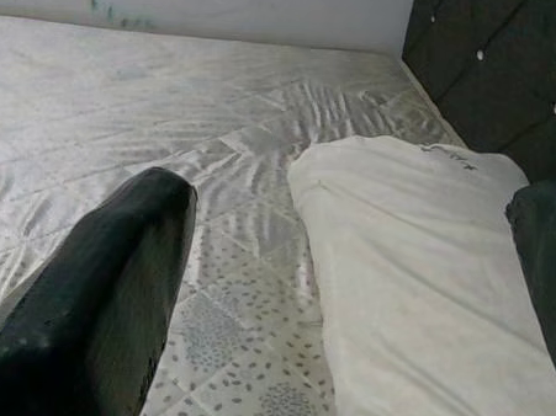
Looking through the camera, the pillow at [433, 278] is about 0.442 metres away.
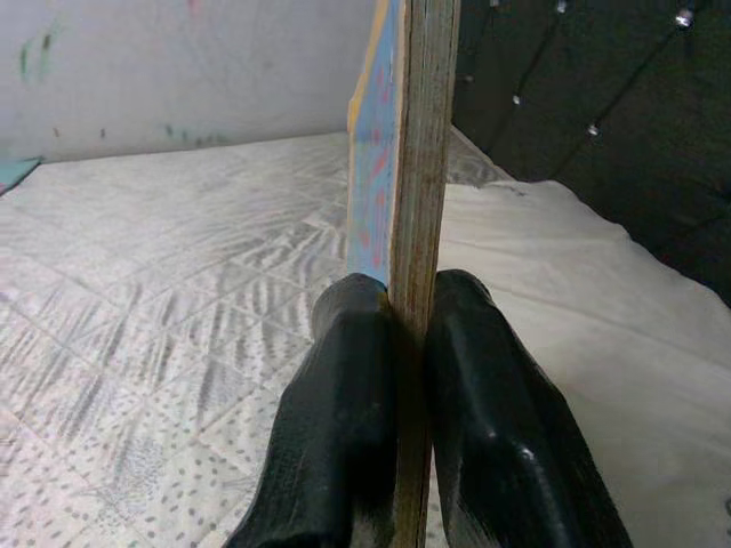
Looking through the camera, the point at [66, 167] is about 1.303 metres away.
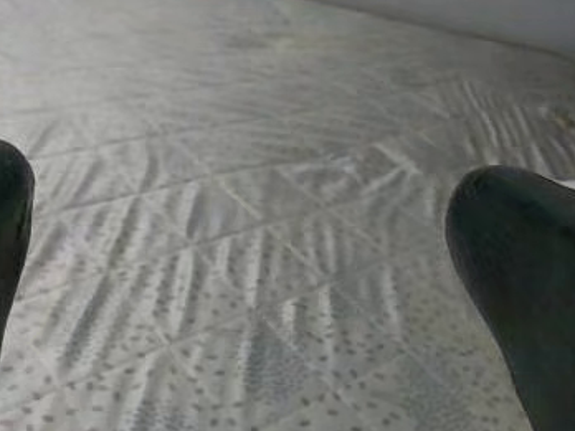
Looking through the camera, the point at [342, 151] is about 0.911 metres away.
